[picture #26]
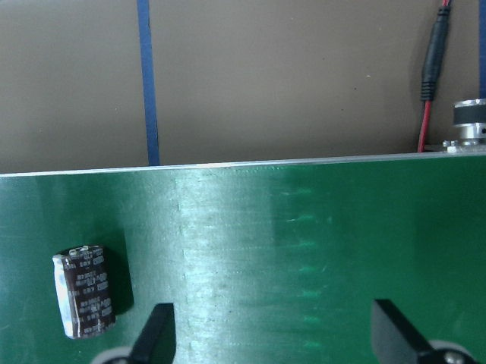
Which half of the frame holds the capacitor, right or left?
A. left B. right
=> A. left
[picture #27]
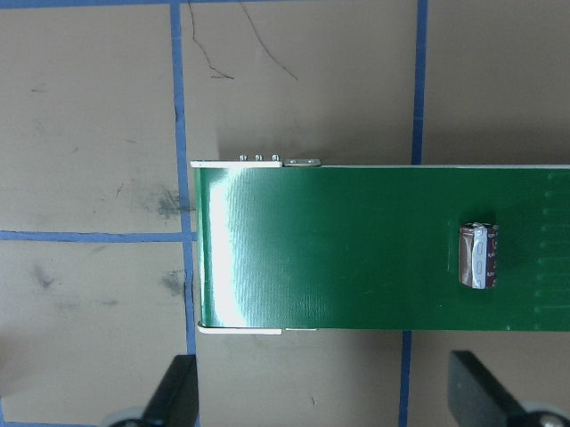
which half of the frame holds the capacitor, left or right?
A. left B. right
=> B. right
